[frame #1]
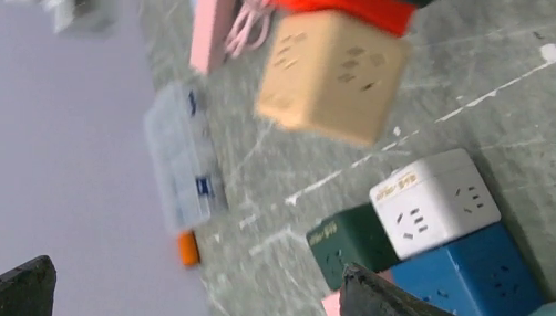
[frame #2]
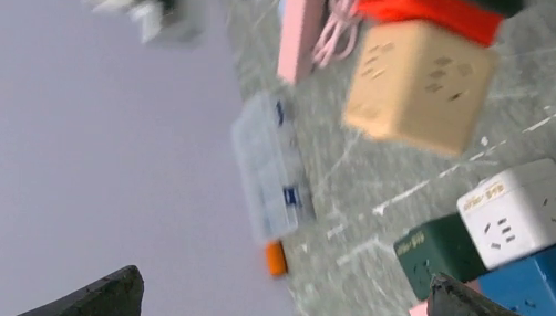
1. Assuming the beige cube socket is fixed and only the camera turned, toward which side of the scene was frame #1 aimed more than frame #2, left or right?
right
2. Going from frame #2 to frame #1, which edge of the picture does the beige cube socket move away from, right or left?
right
